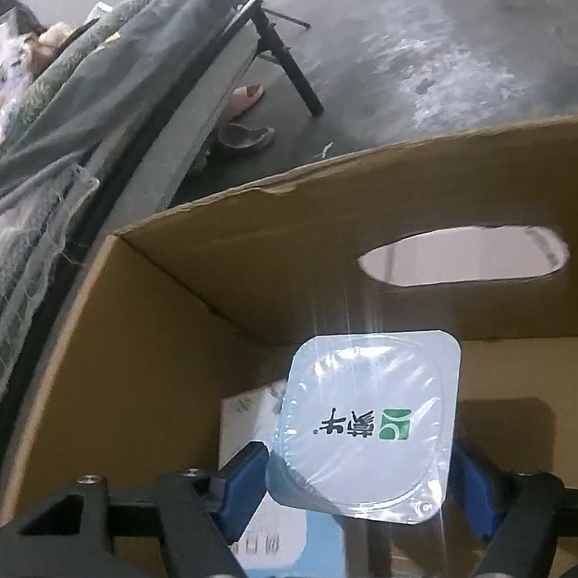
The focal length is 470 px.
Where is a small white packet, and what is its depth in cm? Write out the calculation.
Location: (362, 446)
Endpoints: (352, 516), (374, 334)
Apparent span = √((374 - 352)² + (516 - 334)²) = 183 px
True span ≈ 5.0 cm
Depth = focal length × true span / apparent span = 470 × 5.0 / 183 = 12.8 cm
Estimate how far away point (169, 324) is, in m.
0.202
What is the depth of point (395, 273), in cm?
17.4
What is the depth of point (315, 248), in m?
0.168
